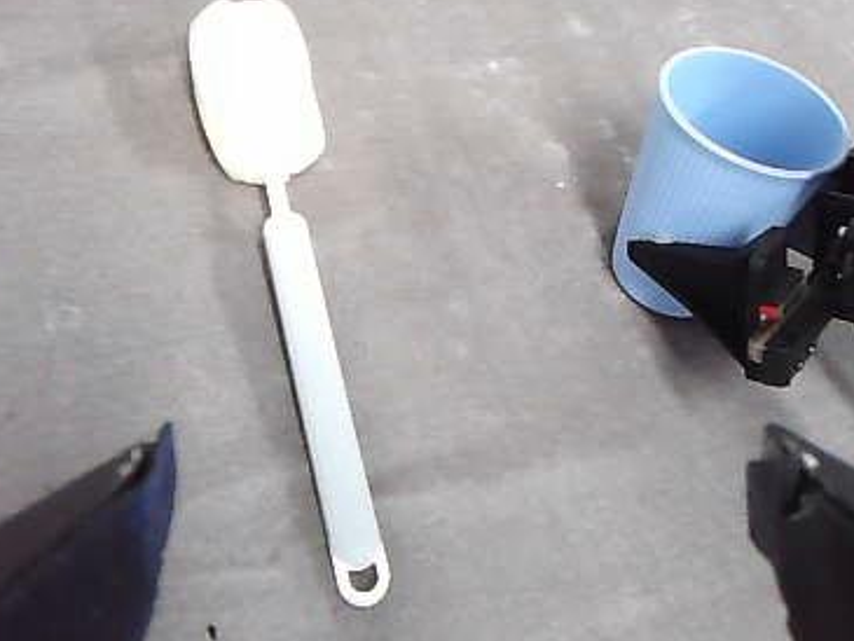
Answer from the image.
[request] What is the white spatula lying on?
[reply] The white spatula is lying on a grey surface.
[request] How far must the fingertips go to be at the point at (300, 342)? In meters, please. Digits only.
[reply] 0.295
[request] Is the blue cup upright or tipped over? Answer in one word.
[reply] Upright
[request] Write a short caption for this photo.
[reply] White spatula and blue cup on grey surface
